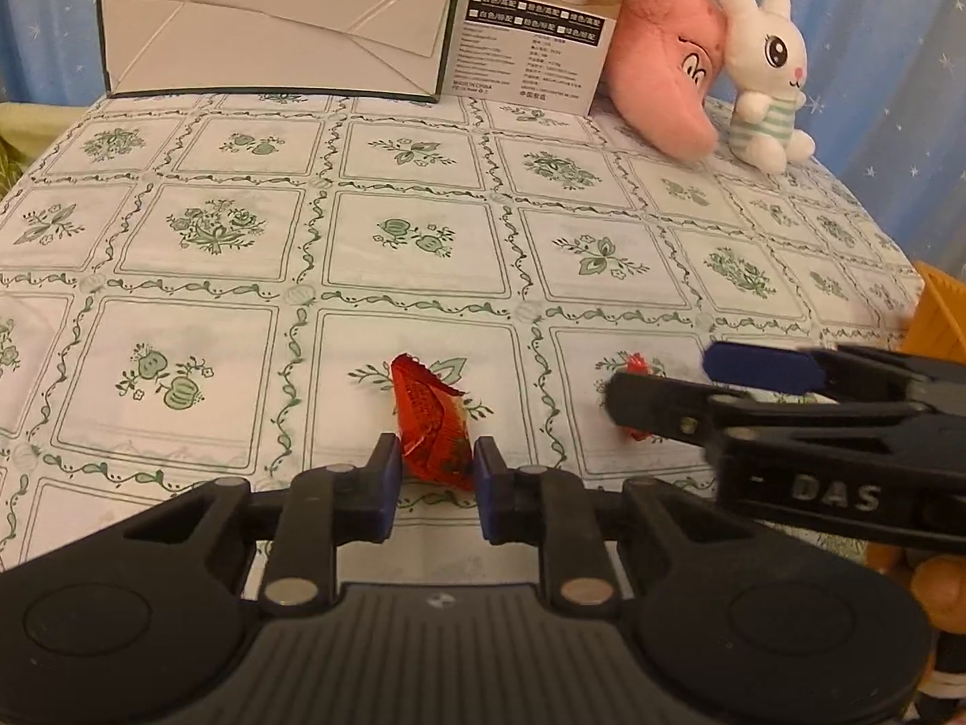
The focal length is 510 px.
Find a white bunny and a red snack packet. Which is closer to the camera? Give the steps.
White bunny: at (764, 72), depth ~ 33.8 cm
Red snack packet: at (430, 425), depth ~ 15.2 cm
Depths: 15.2 < 33.8
Answer: red snack packet
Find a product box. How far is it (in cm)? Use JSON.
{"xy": [540, 10], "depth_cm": 32.7}
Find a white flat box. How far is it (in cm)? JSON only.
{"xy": [269, 24], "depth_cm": 29.9}
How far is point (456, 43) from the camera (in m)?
0.35
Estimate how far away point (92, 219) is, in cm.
22.0
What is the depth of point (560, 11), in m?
0.33
